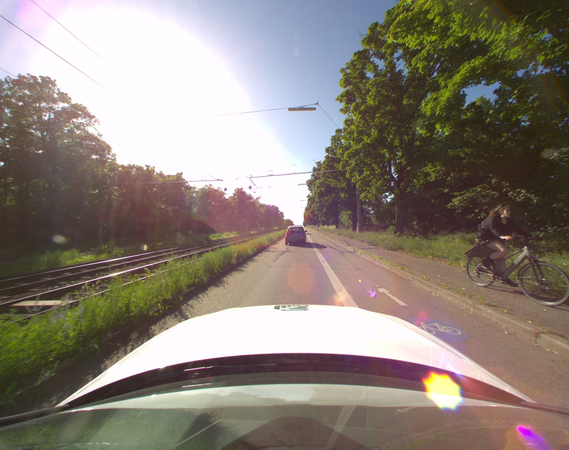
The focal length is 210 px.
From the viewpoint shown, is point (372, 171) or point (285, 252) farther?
point (372, 171)

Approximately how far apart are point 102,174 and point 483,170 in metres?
32.6

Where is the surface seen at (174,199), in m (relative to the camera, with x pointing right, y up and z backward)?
(-15.96, 3.35, -29.89)

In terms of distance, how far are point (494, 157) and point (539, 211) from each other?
11.6 feet

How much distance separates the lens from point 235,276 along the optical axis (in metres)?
6.44

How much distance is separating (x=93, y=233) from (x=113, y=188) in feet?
23.5

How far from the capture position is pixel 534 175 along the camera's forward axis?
9293 millimetres

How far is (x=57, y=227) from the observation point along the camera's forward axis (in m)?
20.7

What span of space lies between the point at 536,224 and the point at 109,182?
37.5 metres

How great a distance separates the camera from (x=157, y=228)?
36503 millimetres

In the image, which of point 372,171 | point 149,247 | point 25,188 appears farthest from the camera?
point 25,188

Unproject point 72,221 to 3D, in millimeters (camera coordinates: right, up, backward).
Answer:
(-22150, 252, -21827)

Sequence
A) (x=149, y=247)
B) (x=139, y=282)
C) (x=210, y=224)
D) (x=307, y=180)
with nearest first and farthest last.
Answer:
(x=139, y=282), (x=149, y=247), (x=307, y=180), (x=210, y=224)

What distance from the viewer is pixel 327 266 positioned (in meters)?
7.90

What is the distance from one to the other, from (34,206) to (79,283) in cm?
1983

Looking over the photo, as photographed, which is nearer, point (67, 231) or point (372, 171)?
point (372, 171)

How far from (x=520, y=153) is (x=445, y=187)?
5.53 metres

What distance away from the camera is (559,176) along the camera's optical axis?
805 cm

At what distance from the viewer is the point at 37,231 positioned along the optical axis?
69.7 ft

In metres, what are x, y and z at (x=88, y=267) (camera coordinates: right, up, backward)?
(-8.79, -1.89, -9.35)

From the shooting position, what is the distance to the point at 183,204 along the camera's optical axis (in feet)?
111

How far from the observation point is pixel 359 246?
1352cm

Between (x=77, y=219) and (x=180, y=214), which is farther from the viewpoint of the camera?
(x=180, y=214)
